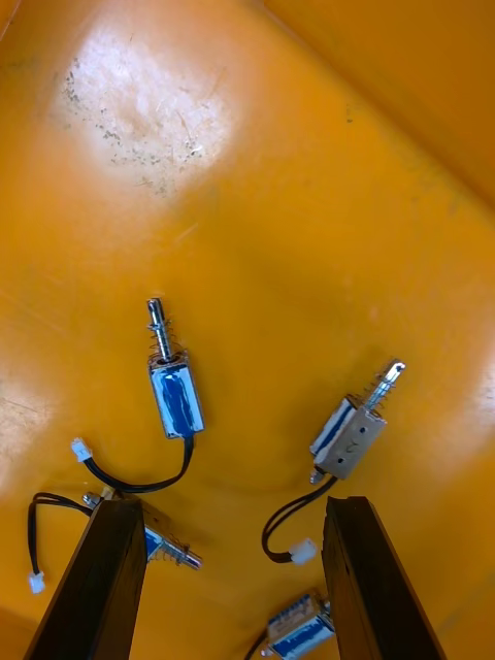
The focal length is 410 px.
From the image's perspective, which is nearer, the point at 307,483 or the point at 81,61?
the point at 81,61

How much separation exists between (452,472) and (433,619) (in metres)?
0.087

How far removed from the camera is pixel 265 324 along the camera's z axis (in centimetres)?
16.1

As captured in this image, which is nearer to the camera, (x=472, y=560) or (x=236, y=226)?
(x=236, y=226)

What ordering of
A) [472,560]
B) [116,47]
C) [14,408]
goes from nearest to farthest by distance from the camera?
[116,47], [14,408], [472,560]

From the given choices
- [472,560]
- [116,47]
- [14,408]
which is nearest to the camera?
[116,47]

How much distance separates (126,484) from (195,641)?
3.83 inches

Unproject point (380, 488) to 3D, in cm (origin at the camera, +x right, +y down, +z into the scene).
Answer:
(6.5, 7.7, 18.4)

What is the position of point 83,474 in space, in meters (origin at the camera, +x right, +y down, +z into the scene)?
(-0.066, 0.066, 0.172)

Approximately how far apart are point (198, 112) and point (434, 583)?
24.1 centimetres

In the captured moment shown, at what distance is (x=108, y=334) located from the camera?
0.516 ft

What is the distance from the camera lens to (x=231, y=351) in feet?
0.534

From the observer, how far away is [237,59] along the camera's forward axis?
13.7 centimetres

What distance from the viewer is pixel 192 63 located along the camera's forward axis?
0.447ft

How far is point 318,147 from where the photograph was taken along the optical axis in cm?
14.6

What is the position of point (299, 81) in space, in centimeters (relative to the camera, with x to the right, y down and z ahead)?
(2.2, -8.3, 14.0)

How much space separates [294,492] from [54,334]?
0.123m

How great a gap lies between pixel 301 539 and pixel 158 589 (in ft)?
0.237

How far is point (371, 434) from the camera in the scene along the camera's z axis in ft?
0.522

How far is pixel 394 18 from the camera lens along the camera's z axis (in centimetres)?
13.6

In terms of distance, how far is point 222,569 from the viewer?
0.190 metres

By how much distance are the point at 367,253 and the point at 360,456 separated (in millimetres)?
80
